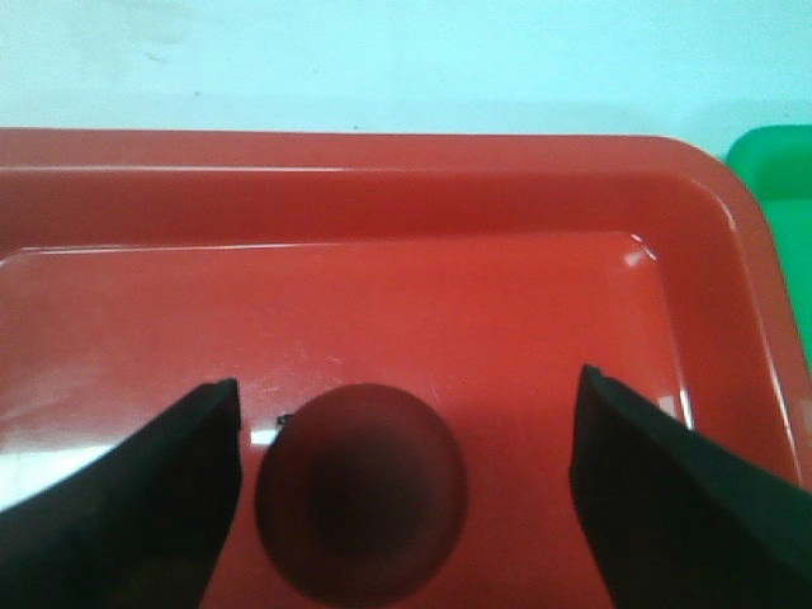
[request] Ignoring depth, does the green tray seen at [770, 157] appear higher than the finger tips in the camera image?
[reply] Yes.
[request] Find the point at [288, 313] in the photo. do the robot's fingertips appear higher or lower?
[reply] In the photo, the robot's fingertips appear lower than the point at [288, 313].
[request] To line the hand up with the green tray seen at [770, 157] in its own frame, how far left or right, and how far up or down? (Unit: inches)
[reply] The in-plane displacement from the gripper axis to the green tray seen at [770, 157] amounts to 5.1 in right and 1.3 in up.
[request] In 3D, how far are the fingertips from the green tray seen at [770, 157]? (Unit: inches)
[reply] About 7.2 in from the green tray seen at [770, 157].
